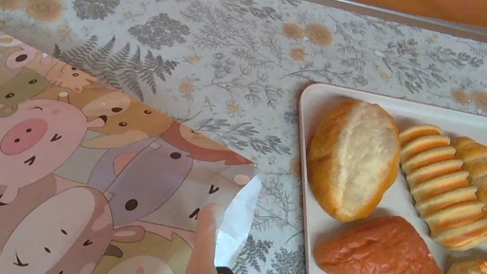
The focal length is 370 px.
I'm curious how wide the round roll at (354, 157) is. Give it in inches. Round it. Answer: about 4 inches
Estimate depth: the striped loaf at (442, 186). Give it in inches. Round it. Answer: about 16 inches
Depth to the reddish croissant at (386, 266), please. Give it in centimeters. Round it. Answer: about 34 centimeters
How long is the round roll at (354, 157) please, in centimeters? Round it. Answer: about 13 centimeters
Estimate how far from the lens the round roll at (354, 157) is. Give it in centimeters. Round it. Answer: about 37 centimeters
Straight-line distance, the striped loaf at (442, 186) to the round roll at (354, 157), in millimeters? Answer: about 119 millimeters
